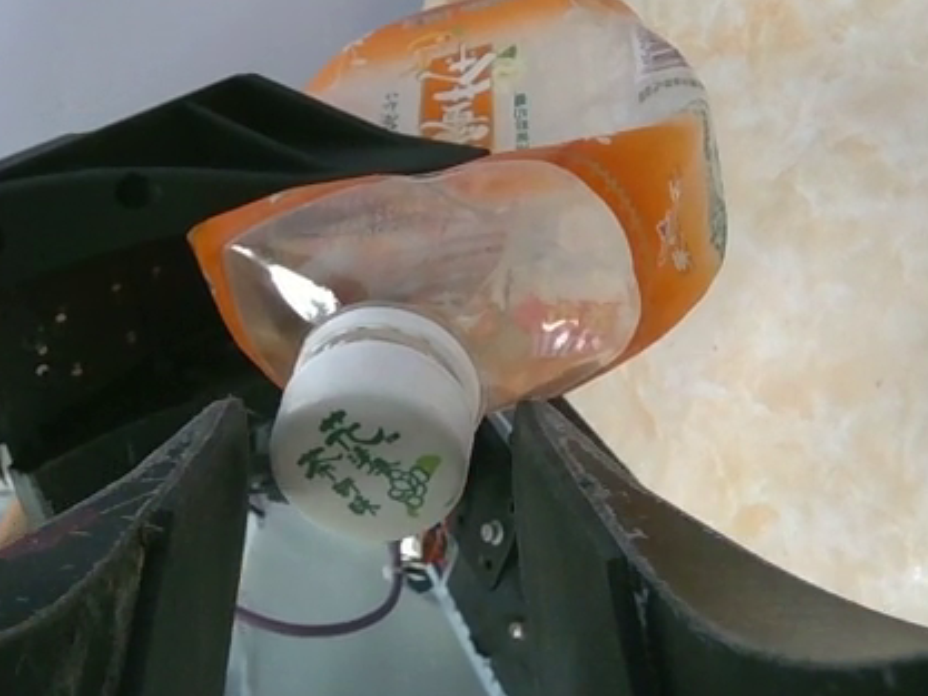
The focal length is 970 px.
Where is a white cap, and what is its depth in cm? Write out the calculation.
Position in the image: (377, 416)
Endpoints: (349, 533), (404, 311)
Size in the image = √((404 - 349)² + (533 - 311)²) = 229 px
True size ≈ 3.4 cm
Distance from the camera = focal length · true size / size in the image = 970 · 3.4 / 229 = 14.4 cm
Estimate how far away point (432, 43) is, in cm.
26.7
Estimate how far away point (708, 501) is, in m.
0.41
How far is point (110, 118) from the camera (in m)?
0.76
